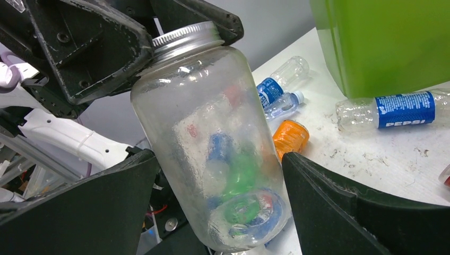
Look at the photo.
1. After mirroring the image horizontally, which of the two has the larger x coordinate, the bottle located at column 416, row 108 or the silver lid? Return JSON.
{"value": "the silver lid"}
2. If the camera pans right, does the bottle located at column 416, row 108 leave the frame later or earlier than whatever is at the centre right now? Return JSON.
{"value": "later"}
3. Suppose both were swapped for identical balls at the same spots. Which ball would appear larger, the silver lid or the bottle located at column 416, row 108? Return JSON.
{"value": "the silver lid"}
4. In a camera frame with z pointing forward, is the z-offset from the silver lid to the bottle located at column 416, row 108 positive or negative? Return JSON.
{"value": "positive"}
